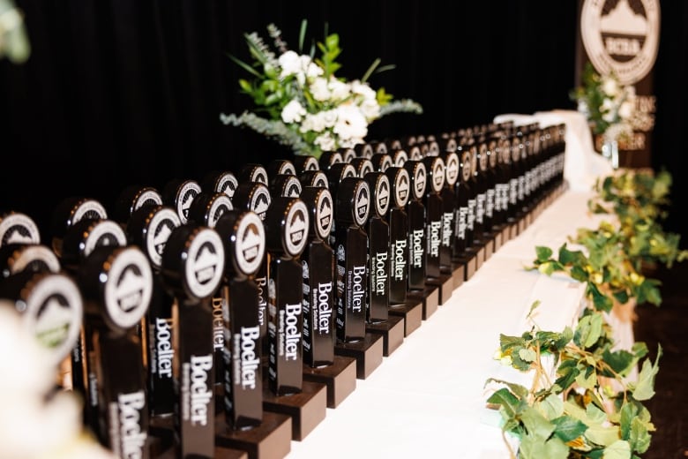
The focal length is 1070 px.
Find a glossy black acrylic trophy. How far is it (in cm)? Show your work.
Pixel: (245, 343)
Endpoints: (236, 211), (252, 456)
Size in pixels = sqrt((252 - 236)**2 + (456 - 211)**2) = 246 px
Actual size ~ 28.9 cm
Depth = focal length * actual size / size in pixels = 1070 * 28.9 / 246 = 125.7 cm
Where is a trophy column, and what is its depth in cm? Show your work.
Pixel: (322, 302)
Endpoints: (313, 187), (331, 406)
Size in pixels = sqrt((331 - 313)**2 + (406 - 187)**2) = 220 px
Actual size ~ 29.4 cm
Depth = focal length * actual size / size in pixels = 1070 * 29.4 / 220 = 143.0 cm
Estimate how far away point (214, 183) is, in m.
1.54
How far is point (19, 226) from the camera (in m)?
1.24
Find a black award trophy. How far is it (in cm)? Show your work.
Pixel: (289, 319)
Endpoints: (280, 196), (296, 440)
Size in pixels = sqrt((296 - 280)**2 + (440 - 196)**2) = 245 px
Actual size ~ 30.7 cm
Depth = focal length * actual size / size in pixels = 1070 * 30.7 / 245 = 134.1 cm
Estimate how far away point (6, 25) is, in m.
0.86
